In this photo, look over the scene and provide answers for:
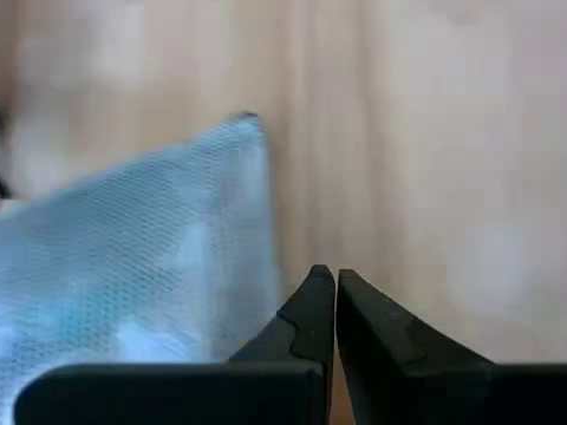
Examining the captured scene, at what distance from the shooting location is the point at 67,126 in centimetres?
21.8

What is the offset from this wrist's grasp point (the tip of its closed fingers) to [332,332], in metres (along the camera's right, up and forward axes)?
(-0.005, -0.002, -0.038)

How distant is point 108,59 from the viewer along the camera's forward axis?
0.709 feet

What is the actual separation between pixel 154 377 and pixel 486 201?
0.452 ft

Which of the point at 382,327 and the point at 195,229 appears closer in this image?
the point at 382,327

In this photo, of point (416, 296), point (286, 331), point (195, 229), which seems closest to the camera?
point (286, 331)

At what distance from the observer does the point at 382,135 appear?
0.516ft

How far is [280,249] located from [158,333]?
0.07 metres

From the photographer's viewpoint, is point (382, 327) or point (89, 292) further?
point (89, 292)

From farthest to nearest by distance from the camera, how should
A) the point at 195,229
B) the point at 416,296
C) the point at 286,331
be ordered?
1. the point at 195,229
2. the point at 416,296
3. the point at 286,331

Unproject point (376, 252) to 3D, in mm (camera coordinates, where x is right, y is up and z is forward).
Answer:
(37, -16, 150)

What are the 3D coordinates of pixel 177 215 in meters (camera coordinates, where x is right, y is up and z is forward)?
(-0.049, -0.001, 0.180)

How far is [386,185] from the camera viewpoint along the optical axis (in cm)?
15.3

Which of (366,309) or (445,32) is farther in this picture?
(445,32)

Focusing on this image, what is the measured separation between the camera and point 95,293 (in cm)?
18.4

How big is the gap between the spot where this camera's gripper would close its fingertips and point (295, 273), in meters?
0.05

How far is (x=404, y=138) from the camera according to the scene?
15.4cm

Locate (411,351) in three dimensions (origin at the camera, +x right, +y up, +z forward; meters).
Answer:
(0.021, -0.022, 0.060)

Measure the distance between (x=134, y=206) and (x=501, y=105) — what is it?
167 mm

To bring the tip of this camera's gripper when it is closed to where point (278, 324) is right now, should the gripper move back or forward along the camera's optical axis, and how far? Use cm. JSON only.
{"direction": "back", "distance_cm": 3.8}

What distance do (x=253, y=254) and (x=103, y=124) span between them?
11.5 centimetres

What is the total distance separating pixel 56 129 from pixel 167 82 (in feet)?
0.25

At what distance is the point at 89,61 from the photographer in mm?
221

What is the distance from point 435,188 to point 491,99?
0.132ft

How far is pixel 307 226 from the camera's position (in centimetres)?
16.2

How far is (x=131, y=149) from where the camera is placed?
0.656 feet

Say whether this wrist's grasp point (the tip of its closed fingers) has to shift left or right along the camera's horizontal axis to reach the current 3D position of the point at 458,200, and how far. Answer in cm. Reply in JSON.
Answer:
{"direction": "right", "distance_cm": 5.2}
